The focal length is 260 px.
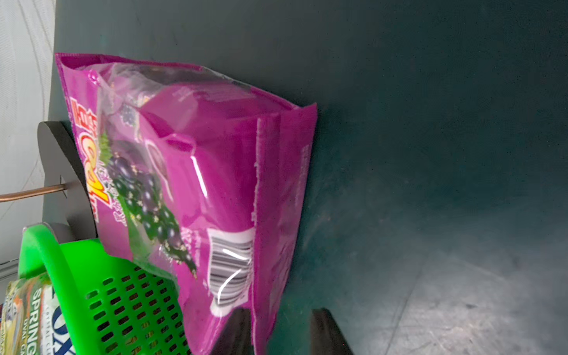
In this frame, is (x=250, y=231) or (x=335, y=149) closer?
(x=250, y=231)

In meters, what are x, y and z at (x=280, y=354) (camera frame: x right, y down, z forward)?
(-0.003, 0.123, 0.196)

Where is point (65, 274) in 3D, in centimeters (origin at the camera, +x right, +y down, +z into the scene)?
(-14.7, 6.1, 17.0)

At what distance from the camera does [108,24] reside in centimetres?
25.7

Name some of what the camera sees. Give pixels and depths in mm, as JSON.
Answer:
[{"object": "purple bag", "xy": [208, 174], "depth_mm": 99}]

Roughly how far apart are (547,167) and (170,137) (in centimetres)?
13.9

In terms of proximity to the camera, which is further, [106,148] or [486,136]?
[106,148]

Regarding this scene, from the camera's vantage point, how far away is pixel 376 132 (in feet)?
0.421

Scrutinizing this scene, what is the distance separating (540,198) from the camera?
0.100m

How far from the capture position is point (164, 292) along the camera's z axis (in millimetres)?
214

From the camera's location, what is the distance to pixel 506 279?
0.110 m

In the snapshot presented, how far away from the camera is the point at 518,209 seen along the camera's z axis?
10.4 centimetres

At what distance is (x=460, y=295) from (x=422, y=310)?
0.064 feet

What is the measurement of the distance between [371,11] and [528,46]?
2.29 inches

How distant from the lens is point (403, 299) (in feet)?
0.445

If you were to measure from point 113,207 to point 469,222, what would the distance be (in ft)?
0.666

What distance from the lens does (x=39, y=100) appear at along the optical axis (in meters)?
0.440
